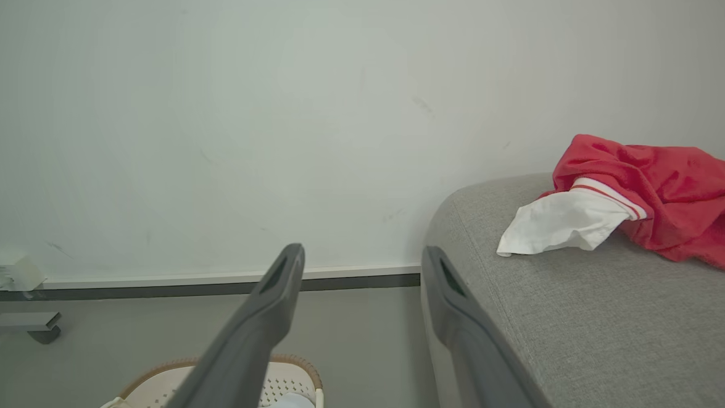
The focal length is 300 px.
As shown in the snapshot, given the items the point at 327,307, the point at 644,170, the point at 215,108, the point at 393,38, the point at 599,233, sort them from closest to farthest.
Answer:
the point at 599,233, the point at 644,170, the point at 393,38, the point at 215,108, the point at 327,307

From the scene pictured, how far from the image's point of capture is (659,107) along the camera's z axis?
53.6 cm

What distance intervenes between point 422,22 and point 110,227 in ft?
2.612

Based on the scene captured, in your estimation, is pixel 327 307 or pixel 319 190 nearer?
pixel 319 190

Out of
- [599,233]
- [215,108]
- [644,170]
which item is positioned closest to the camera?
[599,233]

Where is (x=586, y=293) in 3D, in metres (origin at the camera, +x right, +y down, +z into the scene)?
(0.188, 0.074, 0.240)

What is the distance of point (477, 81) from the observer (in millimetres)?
535

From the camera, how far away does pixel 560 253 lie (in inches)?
11.19

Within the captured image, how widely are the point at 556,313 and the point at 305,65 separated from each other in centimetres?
50.9

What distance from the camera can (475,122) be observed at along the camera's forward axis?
1.858 ft

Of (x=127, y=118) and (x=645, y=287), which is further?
(x=127, y=118)

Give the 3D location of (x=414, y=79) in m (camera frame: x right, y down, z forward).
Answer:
(0.088, -0.213, 0.537)

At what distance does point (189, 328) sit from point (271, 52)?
2.068 ft

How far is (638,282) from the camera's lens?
0.233 m

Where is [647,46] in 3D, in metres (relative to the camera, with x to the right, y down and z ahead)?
(0.474, -0.264, 0.494)

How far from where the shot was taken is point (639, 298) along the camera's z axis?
22.1 cm

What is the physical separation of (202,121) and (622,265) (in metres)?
0.659

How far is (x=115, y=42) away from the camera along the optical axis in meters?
0.523

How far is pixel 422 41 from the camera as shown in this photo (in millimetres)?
511

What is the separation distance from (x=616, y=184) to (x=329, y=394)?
53.5 centimetres

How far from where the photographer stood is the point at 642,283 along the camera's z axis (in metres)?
0.231

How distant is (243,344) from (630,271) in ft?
1.029

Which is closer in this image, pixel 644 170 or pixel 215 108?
pixel 644 170
